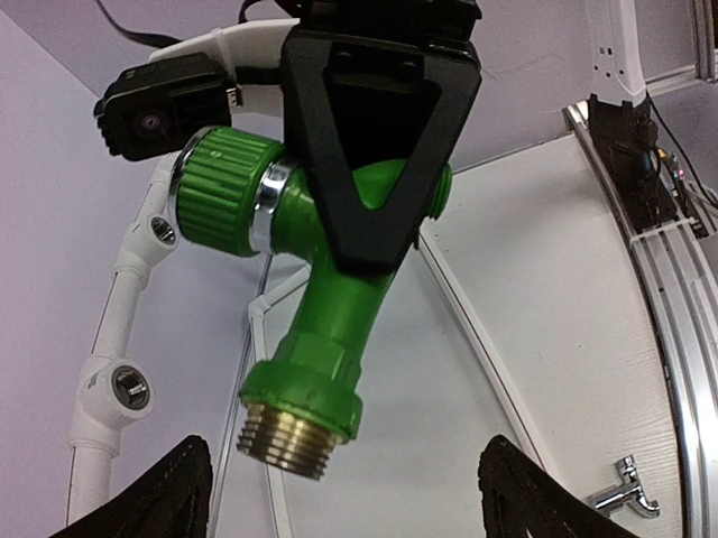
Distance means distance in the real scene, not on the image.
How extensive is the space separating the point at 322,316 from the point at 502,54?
0.61 meters

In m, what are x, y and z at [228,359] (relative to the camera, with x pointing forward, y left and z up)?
(0.771, 0.258, -0.207)

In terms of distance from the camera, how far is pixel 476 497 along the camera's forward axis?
1.233 feet

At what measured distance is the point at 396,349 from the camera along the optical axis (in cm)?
56.5

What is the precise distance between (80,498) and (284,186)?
0.19 meters

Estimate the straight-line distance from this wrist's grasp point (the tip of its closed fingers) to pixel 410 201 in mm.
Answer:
69

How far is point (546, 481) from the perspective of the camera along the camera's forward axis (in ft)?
0.22

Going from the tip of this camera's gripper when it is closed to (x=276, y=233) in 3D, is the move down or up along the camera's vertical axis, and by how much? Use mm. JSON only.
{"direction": "up", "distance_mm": 60}

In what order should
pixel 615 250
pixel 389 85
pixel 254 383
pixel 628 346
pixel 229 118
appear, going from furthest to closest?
1. pixel 615 250
2. pixel 628 346
3. pixel 229 118
4. pixel 389 85
5. pixel 254 383

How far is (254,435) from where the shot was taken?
0.07m

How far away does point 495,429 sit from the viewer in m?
0.41

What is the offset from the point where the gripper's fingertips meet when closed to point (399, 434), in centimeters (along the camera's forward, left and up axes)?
(38.9, -6.9, -18.3)

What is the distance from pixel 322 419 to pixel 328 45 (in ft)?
0.36

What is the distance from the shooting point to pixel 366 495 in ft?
1.49

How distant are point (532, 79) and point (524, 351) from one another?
44.2 centimetres

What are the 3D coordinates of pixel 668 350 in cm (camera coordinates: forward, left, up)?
(32.2, -36.3, -10.0)

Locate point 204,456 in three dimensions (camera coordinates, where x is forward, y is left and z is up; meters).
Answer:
(0.091, 0.040, -0.053)

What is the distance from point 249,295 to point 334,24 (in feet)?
2.65

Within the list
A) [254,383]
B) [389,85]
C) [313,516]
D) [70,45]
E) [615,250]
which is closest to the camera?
[254,383]

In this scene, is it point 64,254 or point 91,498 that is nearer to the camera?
point 91,498

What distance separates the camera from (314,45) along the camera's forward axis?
0.366 ft

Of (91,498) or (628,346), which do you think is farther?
(628,346)

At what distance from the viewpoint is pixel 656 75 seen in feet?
1.56

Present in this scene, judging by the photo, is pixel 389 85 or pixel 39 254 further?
pixel 39 254

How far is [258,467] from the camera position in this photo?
1.913 ft

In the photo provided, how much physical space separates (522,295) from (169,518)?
50.7 centimetres

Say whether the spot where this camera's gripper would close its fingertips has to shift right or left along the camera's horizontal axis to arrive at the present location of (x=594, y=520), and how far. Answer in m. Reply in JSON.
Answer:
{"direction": "right", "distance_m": 0.046}
